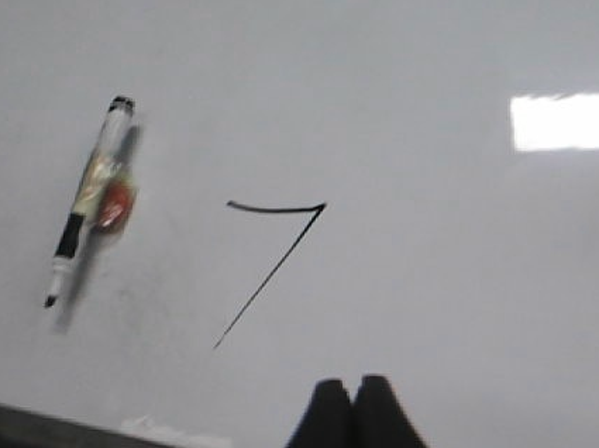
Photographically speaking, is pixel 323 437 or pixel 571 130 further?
pixel 571 130

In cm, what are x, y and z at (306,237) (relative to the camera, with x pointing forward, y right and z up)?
(39.7, 0.4, -0.8)

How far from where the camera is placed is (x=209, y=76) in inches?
18.45

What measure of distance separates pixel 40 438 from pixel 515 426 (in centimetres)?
27.6

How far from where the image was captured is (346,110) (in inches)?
16.34

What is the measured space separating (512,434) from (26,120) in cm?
40.5

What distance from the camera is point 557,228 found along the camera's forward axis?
13.33 inches

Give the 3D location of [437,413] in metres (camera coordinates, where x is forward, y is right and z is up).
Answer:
(0.333, 0.068, -0.093)

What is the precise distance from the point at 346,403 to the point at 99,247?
38.3cm

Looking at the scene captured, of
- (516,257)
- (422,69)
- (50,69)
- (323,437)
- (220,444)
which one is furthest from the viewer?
(50,69)

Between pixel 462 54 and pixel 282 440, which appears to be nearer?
pixel 282 440

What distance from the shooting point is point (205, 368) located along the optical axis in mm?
396

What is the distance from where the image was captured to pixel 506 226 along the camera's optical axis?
35.0cm

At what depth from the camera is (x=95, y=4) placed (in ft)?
1.768

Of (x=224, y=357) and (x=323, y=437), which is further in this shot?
(x=224, y=357)

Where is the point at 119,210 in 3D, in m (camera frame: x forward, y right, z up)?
(0.455, -0.115, 0.008)

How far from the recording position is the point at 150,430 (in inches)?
15.62

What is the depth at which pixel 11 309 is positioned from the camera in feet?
1.545

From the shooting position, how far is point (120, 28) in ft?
1.703

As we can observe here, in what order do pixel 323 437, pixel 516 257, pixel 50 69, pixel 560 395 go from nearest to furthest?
pixel 323 437 → pixel 560 395 → pixel 516 257 → pixel 50 69

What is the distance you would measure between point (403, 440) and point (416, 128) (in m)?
0.317

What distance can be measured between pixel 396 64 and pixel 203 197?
0.144 m

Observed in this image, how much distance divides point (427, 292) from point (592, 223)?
89 mm
